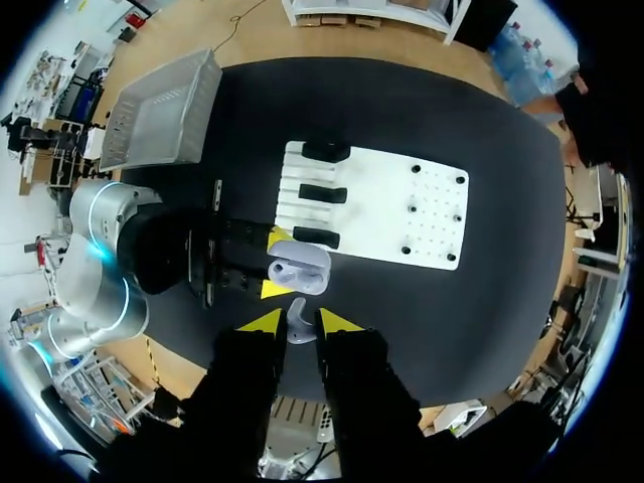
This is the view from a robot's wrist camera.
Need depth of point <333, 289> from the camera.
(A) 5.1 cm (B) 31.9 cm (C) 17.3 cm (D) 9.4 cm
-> B
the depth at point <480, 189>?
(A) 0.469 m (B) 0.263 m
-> B
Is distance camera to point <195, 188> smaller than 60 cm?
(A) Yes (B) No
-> A
